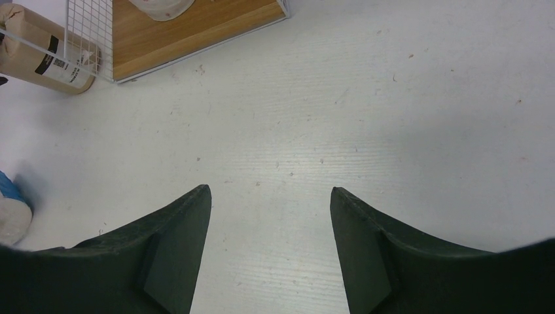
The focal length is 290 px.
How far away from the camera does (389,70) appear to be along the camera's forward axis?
0.306 meters

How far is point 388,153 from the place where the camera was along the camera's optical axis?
29.3 cm

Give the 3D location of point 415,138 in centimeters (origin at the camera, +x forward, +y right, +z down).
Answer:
(28.6, 14.2, -1.8)

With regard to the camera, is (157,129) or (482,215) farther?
(157,129)

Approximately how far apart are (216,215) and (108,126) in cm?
24.7

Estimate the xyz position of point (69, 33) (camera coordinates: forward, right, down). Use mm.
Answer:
(433, -318, -191)

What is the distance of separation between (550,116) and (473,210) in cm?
10.5

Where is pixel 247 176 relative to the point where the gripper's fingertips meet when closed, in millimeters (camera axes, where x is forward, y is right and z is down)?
(199, -31, 7)

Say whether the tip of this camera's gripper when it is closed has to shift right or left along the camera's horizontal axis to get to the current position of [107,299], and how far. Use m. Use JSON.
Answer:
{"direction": "left", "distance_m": 0.033}

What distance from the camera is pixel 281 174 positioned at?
0.333m

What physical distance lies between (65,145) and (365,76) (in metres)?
0.495

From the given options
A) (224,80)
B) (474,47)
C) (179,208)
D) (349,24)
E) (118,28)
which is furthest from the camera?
(118,28)

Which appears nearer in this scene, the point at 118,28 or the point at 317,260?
the point at 317,260

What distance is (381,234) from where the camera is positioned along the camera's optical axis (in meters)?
0.084

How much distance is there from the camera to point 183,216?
10.4 cm

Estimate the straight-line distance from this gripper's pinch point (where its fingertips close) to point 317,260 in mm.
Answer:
185

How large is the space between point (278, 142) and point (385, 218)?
24.7cm

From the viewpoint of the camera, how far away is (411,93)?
11.59 inches

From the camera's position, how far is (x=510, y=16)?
27.2 cm

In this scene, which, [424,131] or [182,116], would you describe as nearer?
[424,131]

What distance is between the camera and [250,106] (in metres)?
0.362

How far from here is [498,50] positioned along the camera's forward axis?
0.271 metres

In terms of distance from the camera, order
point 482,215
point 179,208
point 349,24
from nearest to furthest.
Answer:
point 179,208 → point 482,215 → point 349,24

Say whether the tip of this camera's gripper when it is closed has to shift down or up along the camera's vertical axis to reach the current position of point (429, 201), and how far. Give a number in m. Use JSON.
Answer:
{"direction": "down", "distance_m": 0.026}

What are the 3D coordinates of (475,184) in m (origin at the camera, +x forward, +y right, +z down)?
(0.261, 0.186, 0.026)

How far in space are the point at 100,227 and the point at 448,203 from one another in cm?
46.1

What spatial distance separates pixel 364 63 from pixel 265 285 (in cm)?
27.4
